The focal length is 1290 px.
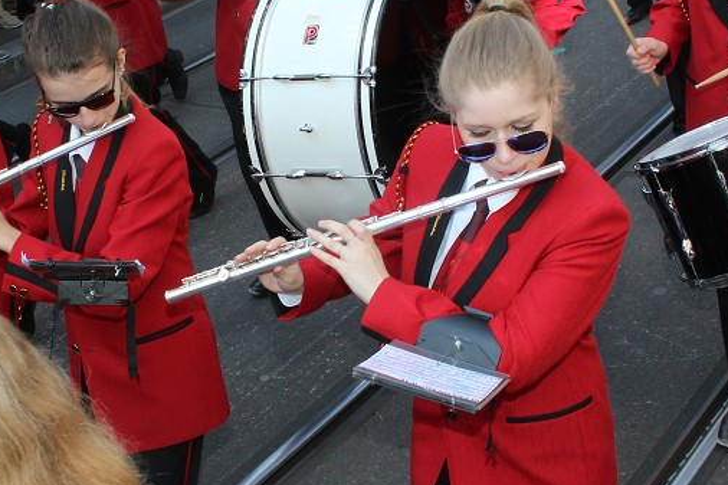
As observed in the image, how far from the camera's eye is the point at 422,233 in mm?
3021

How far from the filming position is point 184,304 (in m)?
3.62

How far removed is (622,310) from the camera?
536cm

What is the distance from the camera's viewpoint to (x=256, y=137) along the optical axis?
178 inches

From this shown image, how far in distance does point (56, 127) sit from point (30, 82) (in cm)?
582

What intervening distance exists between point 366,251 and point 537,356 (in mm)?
429

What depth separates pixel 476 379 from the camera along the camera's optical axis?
99.8 inches

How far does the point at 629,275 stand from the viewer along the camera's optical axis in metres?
5.62

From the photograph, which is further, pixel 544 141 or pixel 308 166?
pixel 308 166

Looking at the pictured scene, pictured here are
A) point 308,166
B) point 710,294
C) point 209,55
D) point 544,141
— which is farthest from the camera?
point 209,55

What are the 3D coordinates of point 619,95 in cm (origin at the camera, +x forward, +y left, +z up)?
(727, -144, 83)

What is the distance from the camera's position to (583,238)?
279 cm

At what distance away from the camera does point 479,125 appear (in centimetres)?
280

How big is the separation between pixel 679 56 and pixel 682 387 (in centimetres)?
122

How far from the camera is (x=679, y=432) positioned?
455cm

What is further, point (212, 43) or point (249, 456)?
point (212, 43)

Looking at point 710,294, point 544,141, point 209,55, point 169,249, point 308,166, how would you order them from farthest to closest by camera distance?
point 209,55
point 710,294
point 308,166
point 169,249
point 544,141

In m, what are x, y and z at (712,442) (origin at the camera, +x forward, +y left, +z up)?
(4.49, -1.20, -0.68)

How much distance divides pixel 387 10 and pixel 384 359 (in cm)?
224

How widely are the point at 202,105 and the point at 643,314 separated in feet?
12.2

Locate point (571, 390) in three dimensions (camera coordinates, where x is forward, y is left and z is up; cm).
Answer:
(291, -47, -33)

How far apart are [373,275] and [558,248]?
1.33 ft

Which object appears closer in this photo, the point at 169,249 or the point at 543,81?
the point at 543,81
